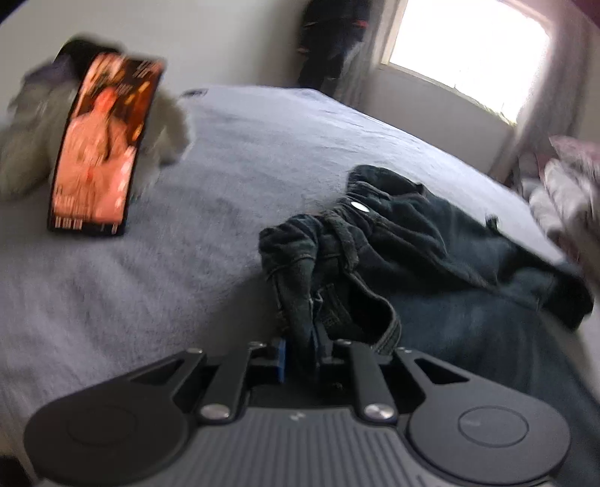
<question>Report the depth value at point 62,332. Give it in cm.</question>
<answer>11.3 cm</answer>
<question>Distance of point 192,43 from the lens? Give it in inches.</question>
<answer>45.7 in</answer>
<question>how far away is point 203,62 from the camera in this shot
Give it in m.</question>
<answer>1.319 m</answer>
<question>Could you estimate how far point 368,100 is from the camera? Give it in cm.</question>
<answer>213.0 cm</answer>
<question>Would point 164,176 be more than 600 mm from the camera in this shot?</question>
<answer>no</answer>
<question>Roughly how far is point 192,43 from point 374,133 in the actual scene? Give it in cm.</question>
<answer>122.5 cm</answer>
